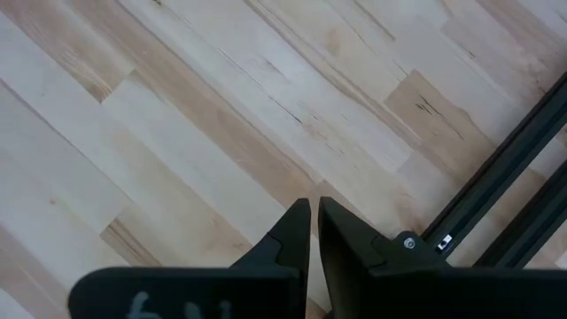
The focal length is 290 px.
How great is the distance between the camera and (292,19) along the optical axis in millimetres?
263

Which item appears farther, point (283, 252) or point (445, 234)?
point (445, 234)

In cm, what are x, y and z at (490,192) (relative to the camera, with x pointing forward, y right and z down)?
(24.4, 17.4, 2.6)

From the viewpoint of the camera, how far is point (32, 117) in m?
0.257

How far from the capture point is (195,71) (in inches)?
10.24

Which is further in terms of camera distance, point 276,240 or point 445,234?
point 445,234

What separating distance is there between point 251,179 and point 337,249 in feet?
0.617

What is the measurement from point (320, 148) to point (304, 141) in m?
0.016

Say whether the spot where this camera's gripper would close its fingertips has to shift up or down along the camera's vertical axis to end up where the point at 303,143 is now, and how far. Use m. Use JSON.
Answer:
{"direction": "up", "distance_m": 0.035}

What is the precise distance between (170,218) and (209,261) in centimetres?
5.2

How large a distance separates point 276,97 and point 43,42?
0.713 ft

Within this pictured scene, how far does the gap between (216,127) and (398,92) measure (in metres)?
0.169

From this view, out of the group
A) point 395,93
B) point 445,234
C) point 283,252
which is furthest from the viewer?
point 395,93

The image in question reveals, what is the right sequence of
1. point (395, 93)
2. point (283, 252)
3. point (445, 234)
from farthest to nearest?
point (395, 93) > point (445, 234) > point (283, 252)

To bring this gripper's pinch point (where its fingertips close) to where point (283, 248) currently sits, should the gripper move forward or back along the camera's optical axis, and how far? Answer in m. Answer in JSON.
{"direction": "back", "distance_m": 0.043}

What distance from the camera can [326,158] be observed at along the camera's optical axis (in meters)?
0.261

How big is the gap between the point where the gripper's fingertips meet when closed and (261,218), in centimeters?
15.6

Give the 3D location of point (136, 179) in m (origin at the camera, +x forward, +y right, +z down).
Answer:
(0.257, -0.134, 0.016)

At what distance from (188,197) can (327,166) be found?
12.8 centimetres

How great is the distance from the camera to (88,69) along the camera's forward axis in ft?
0.848

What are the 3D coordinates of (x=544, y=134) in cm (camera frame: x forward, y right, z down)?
(24.3, 22.0, -2.4)

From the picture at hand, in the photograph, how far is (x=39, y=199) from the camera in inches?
10.05

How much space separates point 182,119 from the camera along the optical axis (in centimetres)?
25.9

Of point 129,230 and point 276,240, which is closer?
point 276,240

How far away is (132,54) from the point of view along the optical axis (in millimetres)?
259

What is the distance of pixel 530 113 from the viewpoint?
0.260 meters

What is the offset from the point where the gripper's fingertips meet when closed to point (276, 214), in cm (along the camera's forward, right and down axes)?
(15.0, -1.9, 2.9)
